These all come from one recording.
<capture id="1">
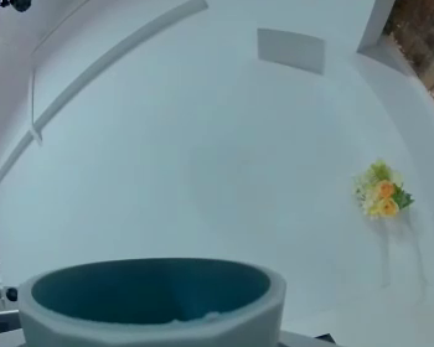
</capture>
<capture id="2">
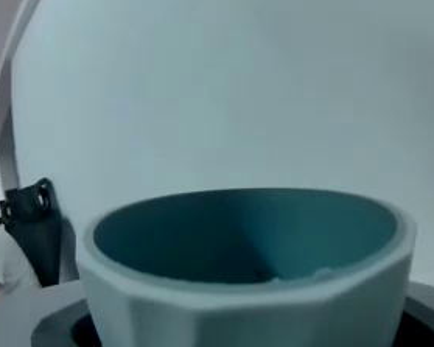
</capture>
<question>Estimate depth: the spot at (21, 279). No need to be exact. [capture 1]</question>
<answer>Approximately 0.70 meters.</answer>
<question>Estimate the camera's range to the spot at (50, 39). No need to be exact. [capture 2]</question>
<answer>I'd estimate 0.93 meters.</answer>
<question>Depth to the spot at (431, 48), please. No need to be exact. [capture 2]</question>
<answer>About 0.21 meters.</answer>
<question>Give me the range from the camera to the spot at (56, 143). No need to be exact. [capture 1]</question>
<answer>The camera is 0.90 meters from the spot at (56, 143).</answer>
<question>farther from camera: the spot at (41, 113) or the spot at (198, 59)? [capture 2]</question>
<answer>It would be the spot at (41, 113).</answer>
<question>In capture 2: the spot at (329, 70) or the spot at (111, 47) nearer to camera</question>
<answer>the spot at (329, 70)</answer>
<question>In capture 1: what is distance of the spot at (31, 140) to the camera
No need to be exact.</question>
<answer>0.99 meters.</answer>
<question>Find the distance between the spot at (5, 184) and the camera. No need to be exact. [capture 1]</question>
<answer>About 0.98 meters.</answer>
